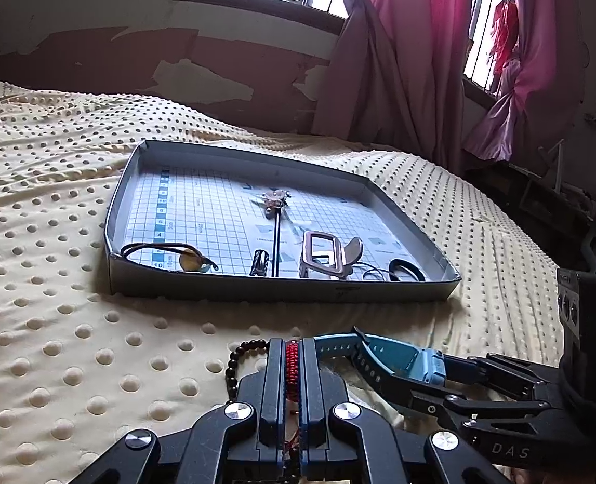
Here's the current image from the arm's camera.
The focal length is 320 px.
Estimate depth: the hairpin located at 277,241.
Approximately 311 mm.
How far does the camera sit from the metal clip located at 326,254?
I'd say 280 mm.
Range to the shallow grey tray located at 287,287?
Around 228 mm.
Distance from the spot at pixel 304,244 to the metal clip located at 326,254?
21 mm
